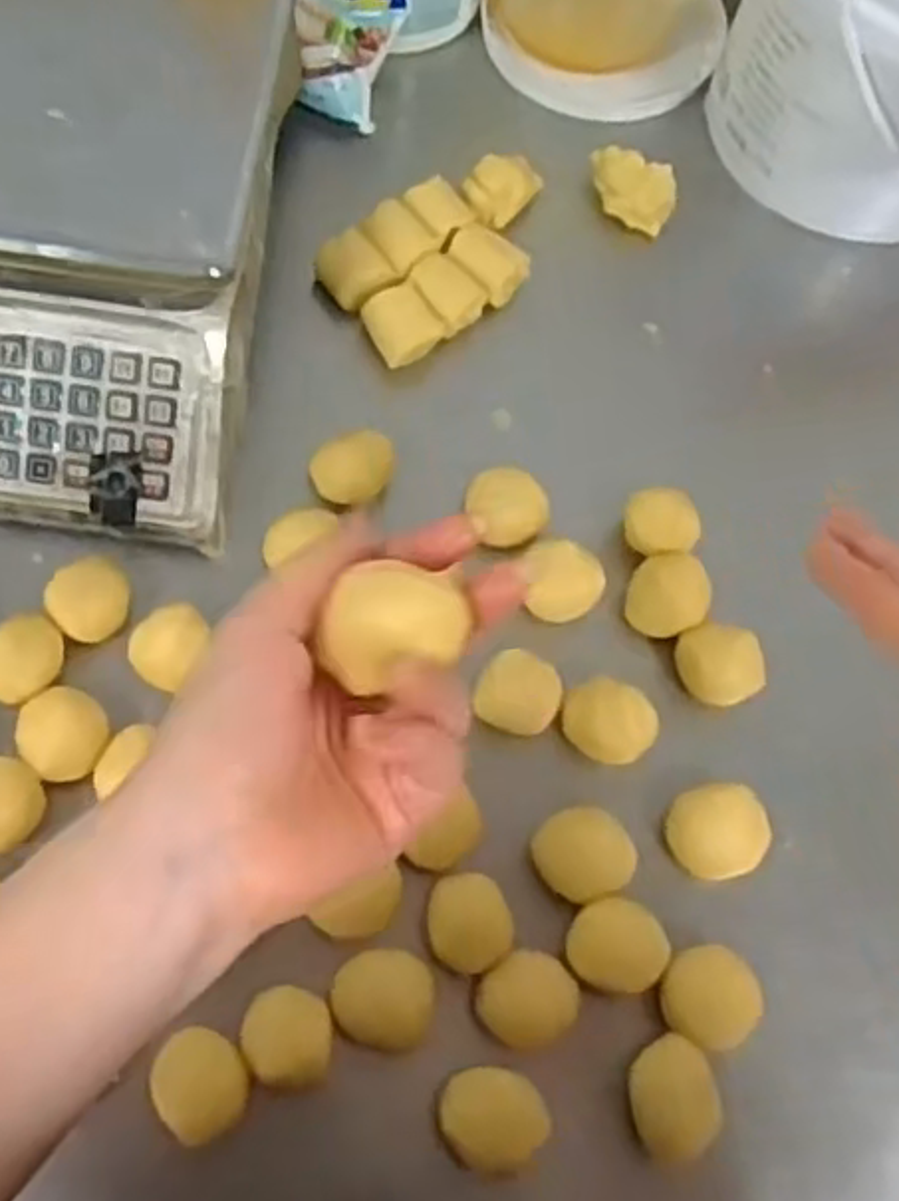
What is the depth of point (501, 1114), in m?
0.502
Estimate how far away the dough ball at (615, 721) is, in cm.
58.5
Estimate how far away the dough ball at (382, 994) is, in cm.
54.0
